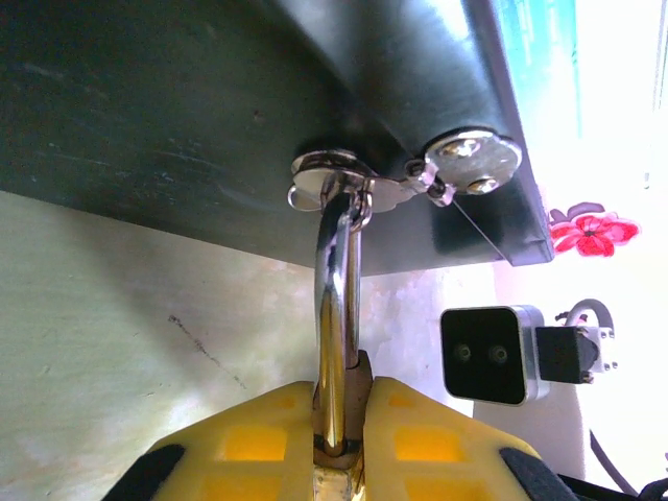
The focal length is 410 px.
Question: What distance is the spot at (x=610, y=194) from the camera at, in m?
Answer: 0.608

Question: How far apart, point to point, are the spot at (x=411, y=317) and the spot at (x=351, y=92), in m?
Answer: 0.241

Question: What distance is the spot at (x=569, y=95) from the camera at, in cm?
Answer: 32.2

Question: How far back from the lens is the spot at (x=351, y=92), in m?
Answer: 0.048

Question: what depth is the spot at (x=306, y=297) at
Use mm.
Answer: 167

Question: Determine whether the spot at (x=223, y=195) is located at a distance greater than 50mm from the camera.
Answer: yes

